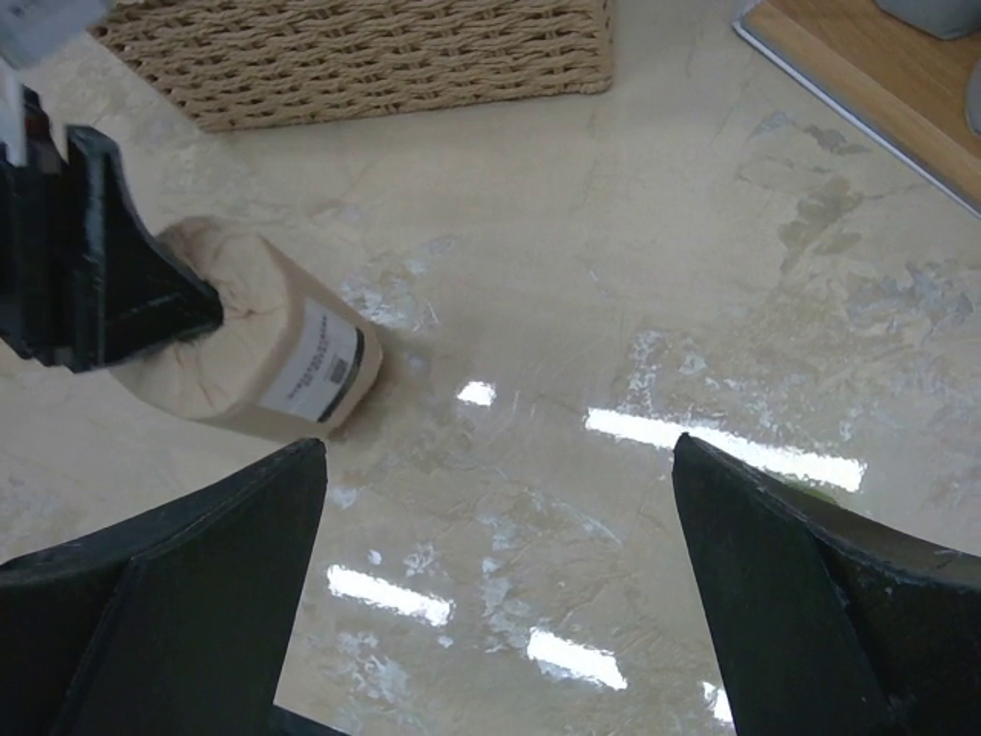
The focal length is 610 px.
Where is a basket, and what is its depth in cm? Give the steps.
Pixel: (239, 65)
Edge pixels: (127, 65), (612, 65)
Span in pixels = 612 − 127 = 485 px
Actual span ≈ 35.0 cm
Distance = focal length × actual span ÷ span in pixels = 610 × 35.0 ÷ 485 = 44.0 cm
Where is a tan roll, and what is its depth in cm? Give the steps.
Pixel: (281, 374)
Edge pixels: (226, 426), (285, 255)
Span in pixels = √((285 − 226)² + (426 − 255)²) = 181 px
Actual span ≈ 9.3 cm
Distance = focal length × actual span ÷ span in pixels = 610 × 9.3 ÷ 181 = 31.3 cm
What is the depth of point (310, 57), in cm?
41.4
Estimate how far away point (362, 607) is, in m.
0.39
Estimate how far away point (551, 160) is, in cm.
43.3
